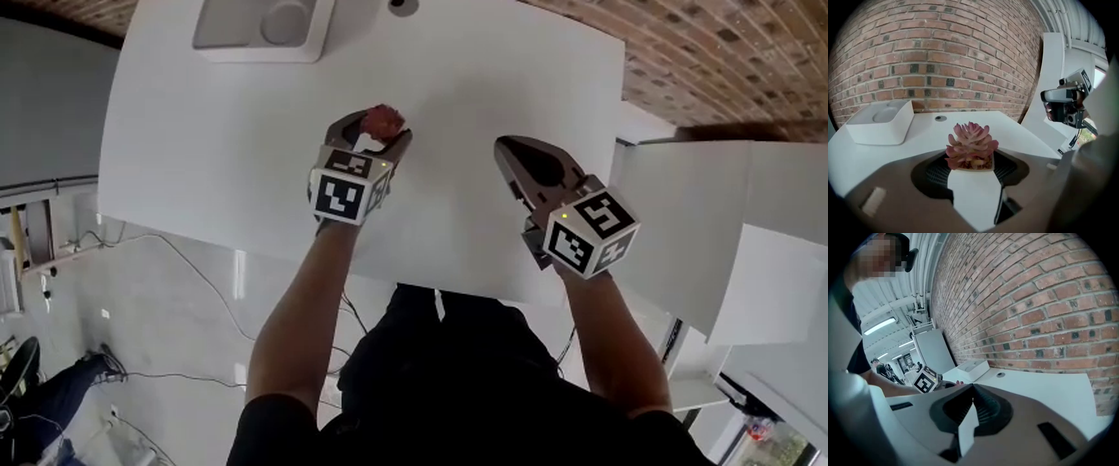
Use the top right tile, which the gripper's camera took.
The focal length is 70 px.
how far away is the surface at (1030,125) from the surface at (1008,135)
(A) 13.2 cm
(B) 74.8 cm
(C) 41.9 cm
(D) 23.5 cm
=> B
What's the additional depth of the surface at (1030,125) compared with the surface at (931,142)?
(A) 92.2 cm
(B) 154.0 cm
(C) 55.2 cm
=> C
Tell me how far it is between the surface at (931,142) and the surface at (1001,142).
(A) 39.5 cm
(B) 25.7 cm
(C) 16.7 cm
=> B
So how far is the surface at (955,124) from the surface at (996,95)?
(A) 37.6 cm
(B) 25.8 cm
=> A
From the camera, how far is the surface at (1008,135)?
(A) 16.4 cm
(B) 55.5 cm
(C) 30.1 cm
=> C
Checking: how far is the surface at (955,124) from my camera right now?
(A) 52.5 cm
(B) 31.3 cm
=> B
